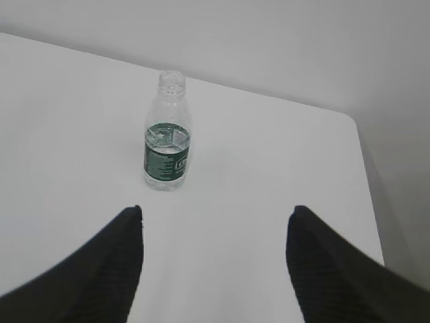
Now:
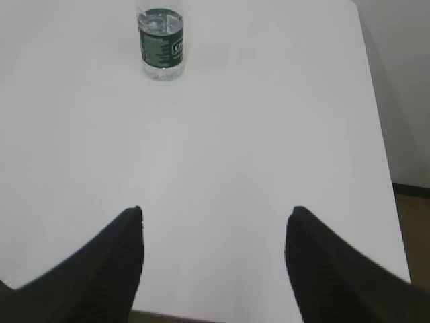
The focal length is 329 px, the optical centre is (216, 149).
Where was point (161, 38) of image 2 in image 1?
[166, 156]
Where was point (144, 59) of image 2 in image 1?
[146, 170]
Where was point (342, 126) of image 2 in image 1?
hidden
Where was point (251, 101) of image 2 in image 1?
[252, 220]
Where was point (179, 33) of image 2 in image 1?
[185, 152]
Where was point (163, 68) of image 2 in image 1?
[164, 181]
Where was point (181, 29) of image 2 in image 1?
[186, 148]
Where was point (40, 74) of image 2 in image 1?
[37, 177]
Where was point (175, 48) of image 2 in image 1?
[179, 163]
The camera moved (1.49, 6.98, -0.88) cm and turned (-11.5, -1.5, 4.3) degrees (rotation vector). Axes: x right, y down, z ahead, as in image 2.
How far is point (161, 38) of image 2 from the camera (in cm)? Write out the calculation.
Same point in image 1: (166, 156)
Lens distortion: small
Corrected for the turn = (166, 156) rotated by (11.5, 1.5, -4.3) degrees = (172, 93)
Parallax in y = 93 - 38 = 55 px
Pixels from centre = 93 - 149 = -56 px
Depth = (focal length * move down - pixels from centre * move ahead) / parallax = (329 * 6.98 - (-56) * (-0.88)) / 55 = (2296.42 - 49.28) / 55 = 2247.14 / 55 = 40.9 cm
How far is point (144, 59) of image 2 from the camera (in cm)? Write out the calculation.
Same point in image 1: (146, 170)
Lens distortion: small
Corrected for the turn = (146, 170) rotated by (11.5, 1.5, -4.3) degrees = (154, 109)
Parallax in y = 109 - 59 = 50 px
Pixels from centre = 109 - 149 = -40 px
Depth = (focal length * move down - pixels from centre * move ahead) / parallax = (329 * 6.98 - (-40) * (-0.88)) / 50 = (2296.42 - 35.2) / 50 = 2261.22 / 50 = 45.2 cm
